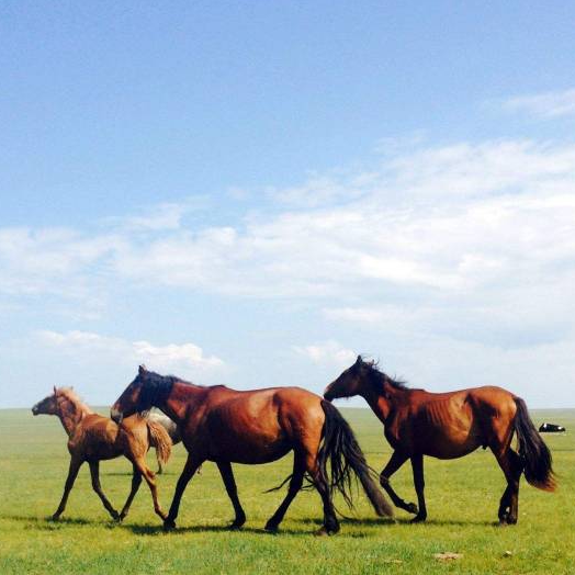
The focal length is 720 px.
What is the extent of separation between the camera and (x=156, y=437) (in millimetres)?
18512

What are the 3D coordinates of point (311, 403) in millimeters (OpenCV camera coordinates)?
(424, 2091, 12806)

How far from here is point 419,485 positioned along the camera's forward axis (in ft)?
45.7

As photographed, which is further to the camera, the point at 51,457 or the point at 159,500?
the point at 51,457

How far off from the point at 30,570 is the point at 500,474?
701 inches

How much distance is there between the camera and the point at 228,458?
13243mm

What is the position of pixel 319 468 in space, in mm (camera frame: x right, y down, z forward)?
(573, 3205, 12570)

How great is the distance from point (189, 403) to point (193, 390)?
1.01 ft

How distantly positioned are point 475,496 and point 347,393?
568 cm

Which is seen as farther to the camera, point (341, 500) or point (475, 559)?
point (341, 500)

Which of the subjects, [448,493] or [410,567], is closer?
[410,567]

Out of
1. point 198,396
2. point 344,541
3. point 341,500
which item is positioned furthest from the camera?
point 341,500

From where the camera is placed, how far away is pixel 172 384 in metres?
14.1

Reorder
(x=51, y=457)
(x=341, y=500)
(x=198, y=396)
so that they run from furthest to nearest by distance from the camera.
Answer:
(x=51, y=457), (x=341, y=500), (x=198, y=396)

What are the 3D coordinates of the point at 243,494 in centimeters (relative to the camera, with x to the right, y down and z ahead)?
(-125, 581, 1989)

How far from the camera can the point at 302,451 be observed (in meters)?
12.6

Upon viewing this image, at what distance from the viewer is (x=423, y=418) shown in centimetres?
1404

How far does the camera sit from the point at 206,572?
31.9 feet

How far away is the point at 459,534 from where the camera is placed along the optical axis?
481 inches

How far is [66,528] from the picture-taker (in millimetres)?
13936

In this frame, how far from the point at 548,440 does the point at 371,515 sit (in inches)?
1542

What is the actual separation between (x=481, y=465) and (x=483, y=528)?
16.5 meters

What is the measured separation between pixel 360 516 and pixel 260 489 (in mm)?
6863
